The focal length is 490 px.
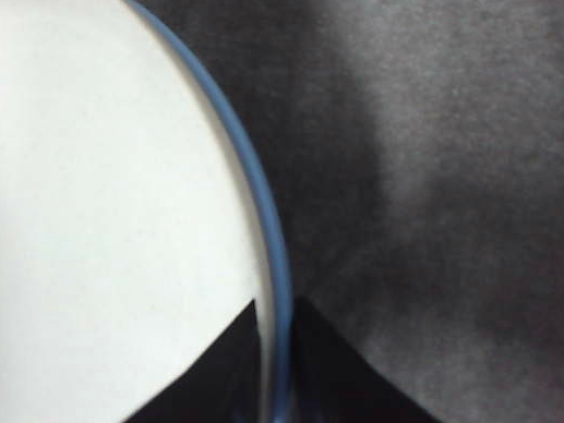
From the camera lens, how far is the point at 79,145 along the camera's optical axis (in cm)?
16.0

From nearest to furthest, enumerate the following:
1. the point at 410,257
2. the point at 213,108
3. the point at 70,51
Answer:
1. the point at 213,108
2. the point at 410,257
3. the point at 70,51

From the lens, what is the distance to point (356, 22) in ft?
0.468

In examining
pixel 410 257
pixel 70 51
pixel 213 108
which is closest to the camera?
pixel 213 108

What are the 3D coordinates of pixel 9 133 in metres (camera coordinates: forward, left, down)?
(0.170, 0.095, -0.027)

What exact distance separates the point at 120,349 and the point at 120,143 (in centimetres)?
6.7

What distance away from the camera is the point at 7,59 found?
16.4 centimetres

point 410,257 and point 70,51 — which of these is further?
point 70,51

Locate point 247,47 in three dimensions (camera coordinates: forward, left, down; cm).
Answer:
(15.8, 1.1, -5.3)

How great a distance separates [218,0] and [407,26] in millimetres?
66

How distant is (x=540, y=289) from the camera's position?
0.119 m

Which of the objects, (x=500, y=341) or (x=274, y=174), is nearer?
(x=500, y=341)

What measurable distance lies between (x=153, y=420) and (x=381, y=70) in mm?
107

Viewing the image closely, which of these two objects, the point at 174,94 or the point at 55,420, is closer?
the point at 174,94

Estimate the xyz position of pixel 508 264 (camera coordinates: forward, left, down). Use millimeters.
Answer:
(122, -55, 13)

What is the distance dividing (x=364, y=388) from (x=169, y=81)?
10.1 cm

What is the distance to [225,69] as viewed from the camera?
0.162 meters

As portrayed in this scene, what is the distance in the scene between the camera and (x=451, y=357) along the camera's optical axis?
4.99 inches

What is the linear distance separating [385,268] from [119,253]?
3.30 inches

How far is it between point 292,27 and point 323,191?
0.052 meters

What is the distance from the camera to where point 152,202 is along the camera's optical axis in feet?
0.494

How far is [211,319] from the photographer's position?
144mm

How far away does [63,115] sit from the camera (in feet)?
0.525
